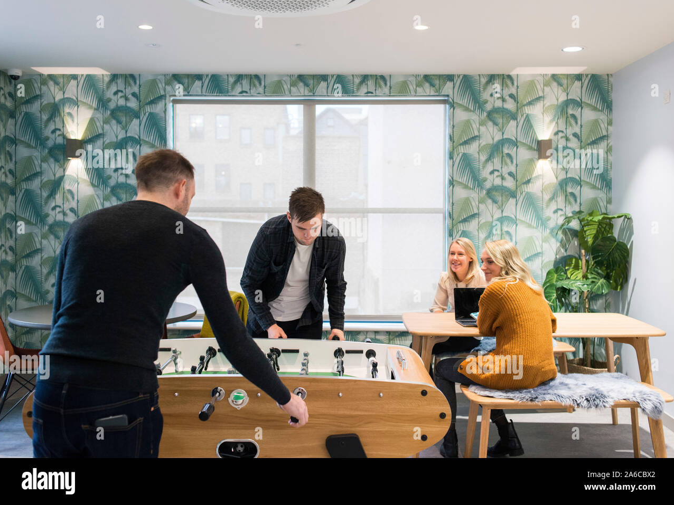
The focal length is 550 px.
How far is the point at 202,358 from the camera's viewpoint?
2324 mm

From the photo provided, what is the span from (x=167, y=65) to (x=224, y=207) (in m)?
1.29

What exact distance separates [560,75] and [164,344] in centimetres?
417

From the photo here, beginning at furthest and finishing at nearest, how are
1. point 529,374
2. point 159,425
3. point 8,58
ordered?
point 8,58 > point 529,374 > point 159,425

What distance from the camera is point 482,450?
2881 mm

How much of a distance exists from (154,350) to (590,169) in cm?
452

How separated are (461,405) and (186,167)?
11.4 feet

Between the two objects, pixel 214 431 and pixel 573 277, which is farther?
pixel 573 277

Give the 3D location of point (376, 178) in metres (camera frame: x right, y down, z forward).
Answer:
(0.36, -0.68, 5.01)

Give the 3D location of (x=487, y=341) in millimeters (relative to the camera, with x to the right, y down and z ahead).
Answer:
(1040, 614, 3794)

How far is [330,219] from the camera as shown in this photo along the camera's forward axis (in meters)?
5.05

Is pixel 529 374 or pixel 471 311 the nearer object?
pixel 529 374

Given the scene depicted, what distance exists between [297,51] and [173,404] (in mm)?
3086

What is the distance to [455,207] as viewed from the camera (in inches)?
195

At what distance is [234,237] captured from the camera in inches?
199

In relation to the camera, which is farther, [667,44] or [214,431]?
[667,44]

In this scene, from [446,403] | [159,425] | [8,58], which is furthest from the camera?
[8,58]

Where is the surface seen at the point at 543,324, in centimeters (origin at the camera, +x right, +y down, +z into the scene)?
(107, 37, 284)

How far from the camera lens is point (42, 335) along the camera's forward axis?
5.00 metres

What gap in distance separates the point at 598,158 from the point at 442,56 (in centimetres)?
177

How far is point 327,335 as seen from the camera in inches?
199

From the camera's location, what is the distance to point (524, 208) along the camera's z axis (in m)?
4.94

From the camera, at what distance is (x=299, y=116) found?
4997mm
